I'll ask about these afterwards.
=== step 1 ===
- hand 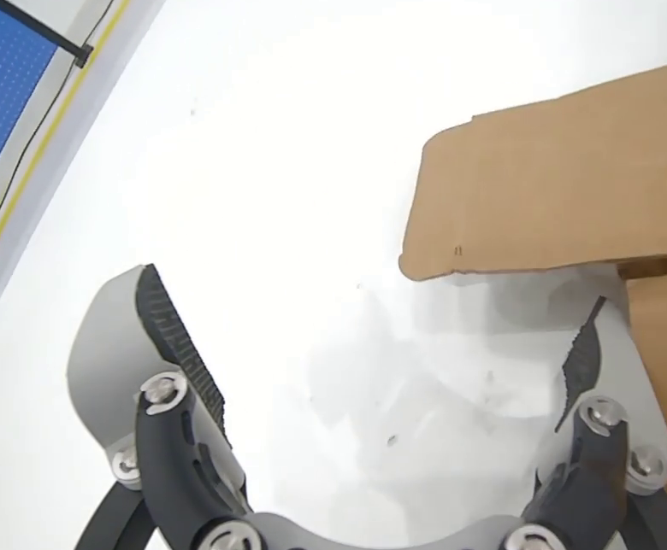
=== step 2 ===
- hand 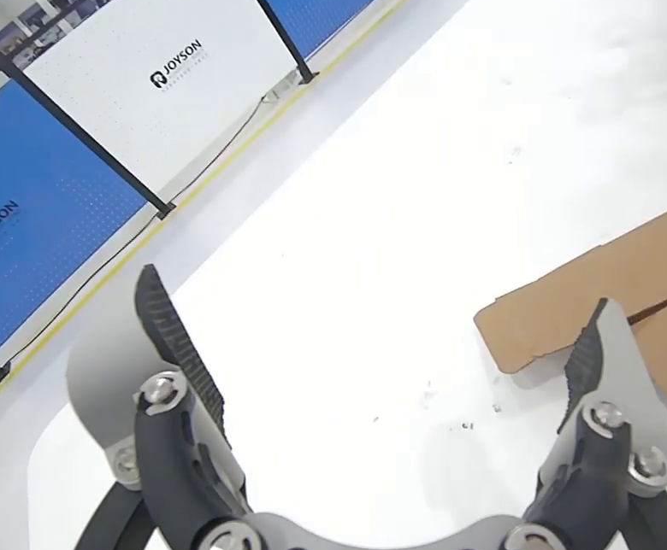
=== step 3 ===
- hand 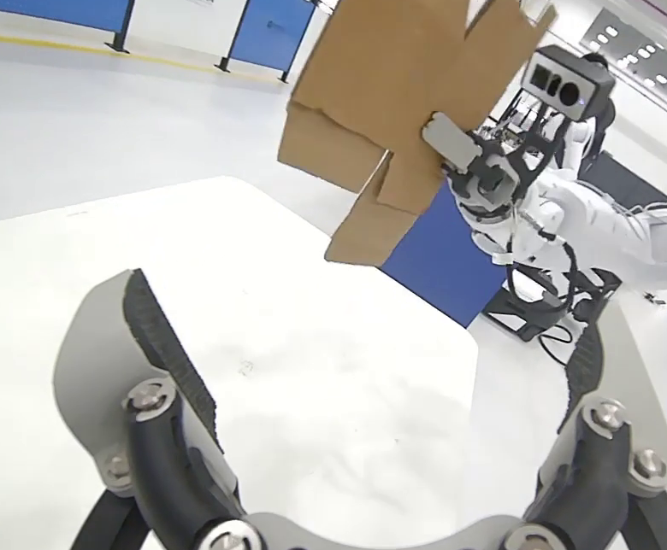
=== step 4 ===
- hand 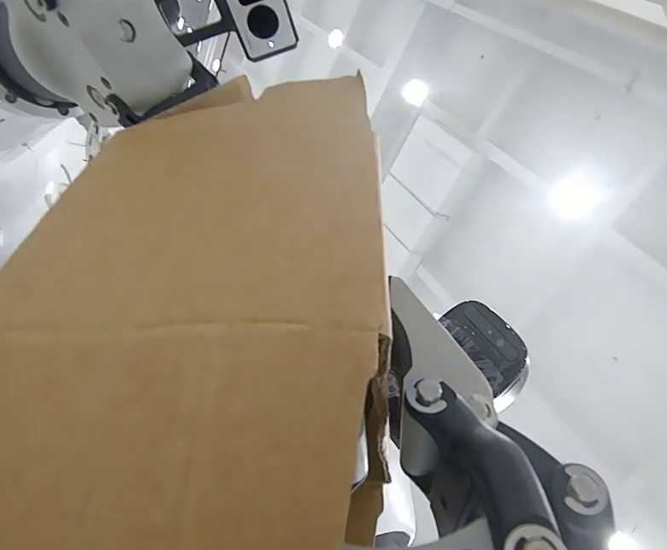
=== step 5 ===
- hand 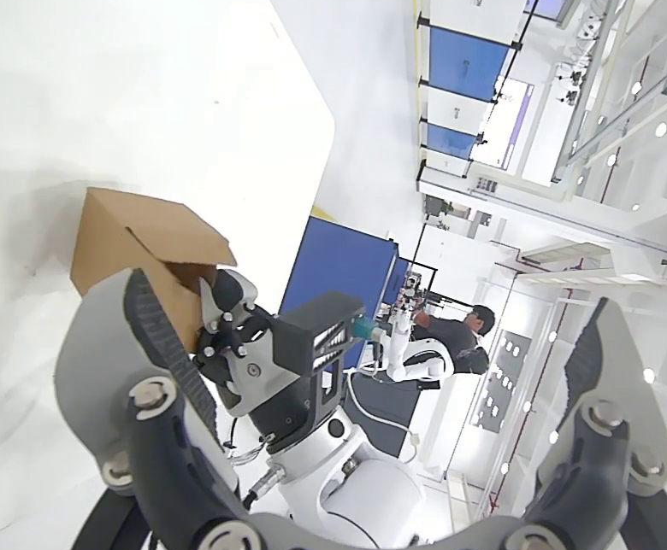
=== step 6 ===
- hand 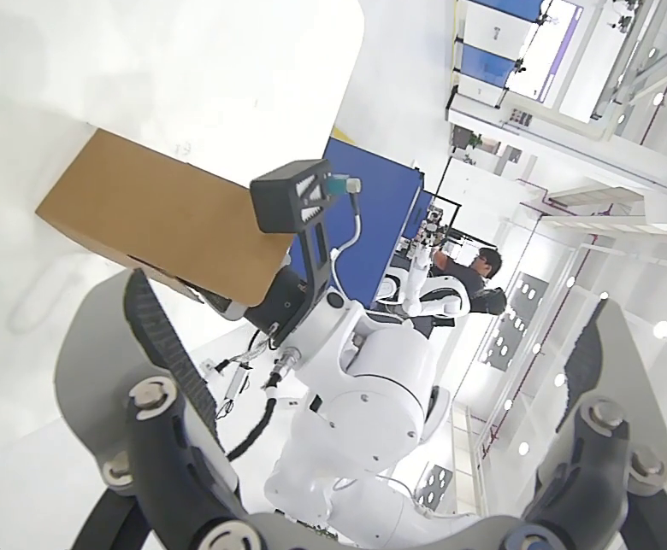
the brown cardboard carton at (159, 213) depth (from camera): 30.5 centimetres.
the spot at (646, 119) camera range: 758.7 centimetres.
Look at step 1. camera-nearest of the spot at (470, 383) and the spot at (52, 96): The spot at (470, 383).
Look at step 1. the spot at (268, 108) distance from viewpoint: 24.9 centimetres.
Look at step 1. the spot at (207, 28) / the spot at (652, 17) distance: 29.1 centimetres.
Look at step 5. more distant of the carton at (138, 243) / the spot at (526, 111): The spot at (526, 111).
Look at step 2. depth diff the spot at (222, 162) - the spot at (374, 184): 228.0 centimetres.
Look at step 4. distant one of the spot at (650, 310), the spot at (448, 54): The spot at (448, 54).
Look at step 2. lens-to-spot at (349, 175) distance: 51.7 centimetres.
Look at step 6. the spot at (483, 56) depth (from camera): 582.1 centimetres.
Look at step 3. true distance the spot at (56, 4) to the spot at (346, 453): 357.5 centimetres.
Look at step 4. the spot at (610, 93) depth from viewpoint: 558.6 centimetres.
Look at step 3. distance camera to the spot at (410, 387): 56.2 centimetres.
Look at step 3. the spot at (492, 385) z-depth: 213.5 centimetres.
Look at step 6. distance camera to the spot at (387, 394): 29.4 centimetres.
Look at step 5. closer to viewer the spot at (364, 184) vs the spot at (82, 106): The spot at (82, 106).
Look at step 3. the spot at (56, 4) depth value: 278.8 centimetres.
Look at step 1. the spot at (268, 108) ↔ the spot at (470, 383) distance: 19.5 centimetres.
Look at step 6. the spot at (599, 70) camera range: 658.1 centimetres.
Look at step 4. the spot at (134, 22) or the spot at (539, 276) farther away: The spot at (539, 276).
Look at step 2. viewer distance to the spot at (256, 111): 295.9 centimetres.
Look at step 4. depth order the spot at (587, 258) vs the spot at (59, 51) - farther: The spot at (587, 258).
